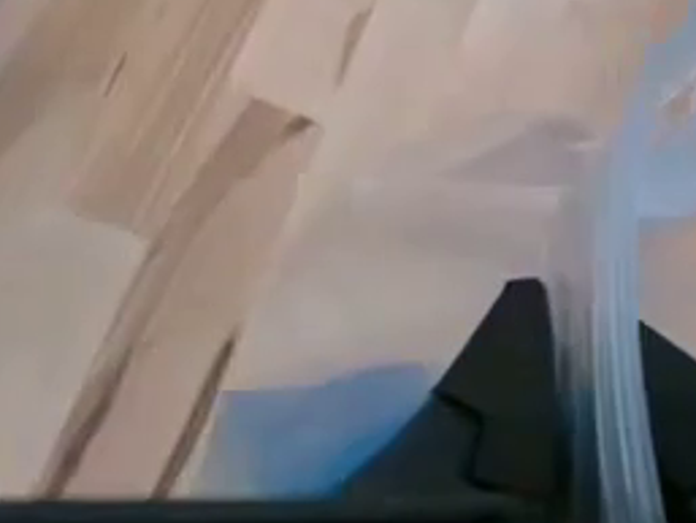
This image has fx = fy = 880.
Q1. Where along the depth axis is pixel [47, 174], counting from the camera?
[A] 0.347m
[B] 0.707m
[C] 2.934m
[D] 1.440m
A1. A

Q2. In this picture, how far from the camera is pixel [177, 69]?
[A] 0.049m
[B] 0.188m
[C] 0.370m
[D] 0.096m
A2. C

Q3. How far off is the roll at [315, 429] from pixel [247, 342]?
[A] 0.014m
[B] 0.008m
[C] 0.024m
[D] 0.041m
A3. D

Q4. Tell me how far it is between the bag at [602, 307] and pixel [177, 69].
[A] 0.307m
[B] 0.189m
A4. A

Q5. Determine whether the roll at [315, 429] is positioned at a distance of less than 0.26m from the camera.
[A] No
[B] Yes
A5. A

